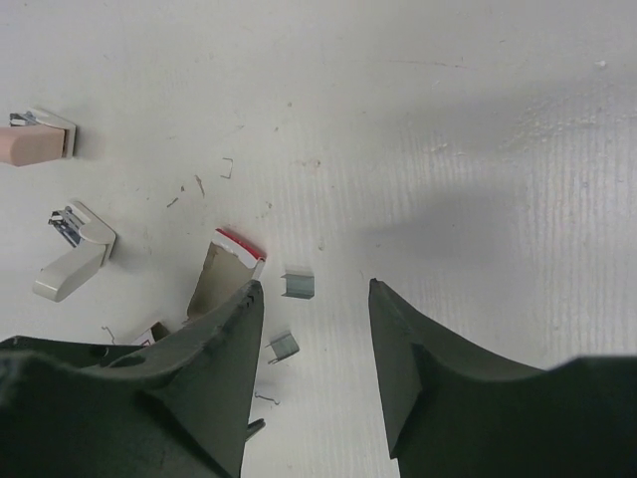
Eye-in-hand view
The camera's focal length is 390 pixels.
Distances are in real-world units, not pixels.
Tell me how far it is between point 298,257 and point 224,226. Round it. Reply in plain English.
approx 6 cm
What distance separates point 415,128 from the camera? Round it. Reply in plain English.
20 cm, roughly.
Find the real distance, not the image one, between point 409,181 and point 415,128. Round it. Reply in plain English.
Approximately 3 cm.
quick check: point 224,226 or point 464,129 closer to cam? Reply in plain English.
Point 464,129.
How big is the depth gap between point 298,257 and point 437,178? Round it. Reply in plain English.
4 cm behind.
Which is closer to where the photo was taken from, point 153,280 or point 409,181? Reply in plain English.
Point 409,181 is closer.
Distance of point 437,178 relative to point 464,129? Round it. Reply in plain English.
It's about 3 cm.
